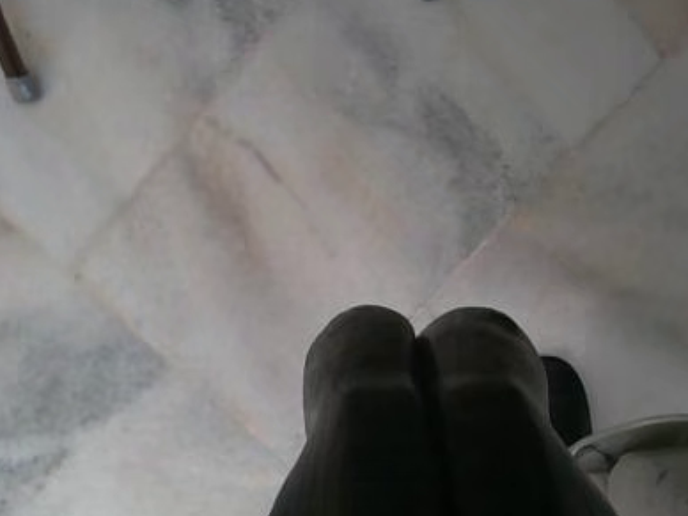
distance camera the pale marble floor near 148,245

approximately 671 millimetres

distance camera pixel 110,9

approximately 695 millimetres

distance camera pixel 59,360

approximately 678 millimetres

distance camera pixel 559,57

approximately 625 millimetres

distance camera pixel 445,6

approximately 645 millimetres

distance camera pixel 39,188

approximately 693 millimetres

